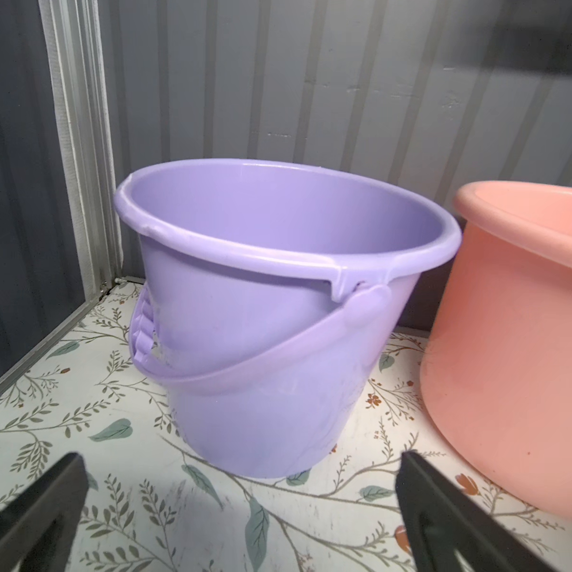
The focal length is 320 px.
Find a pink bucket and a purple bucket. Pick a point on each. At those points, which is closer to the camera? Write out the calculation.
Pink bucket: at (563, 355), depth: about 17.7 cm
Purple bucket: at (267, 317), depth: about 14.3 cm
Depths: 14.3 < 17.7
Closer: purple bucket
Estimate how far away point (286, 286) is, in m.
0.131
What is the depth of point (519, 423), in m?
0.206
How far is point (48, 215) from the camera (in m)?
0.392
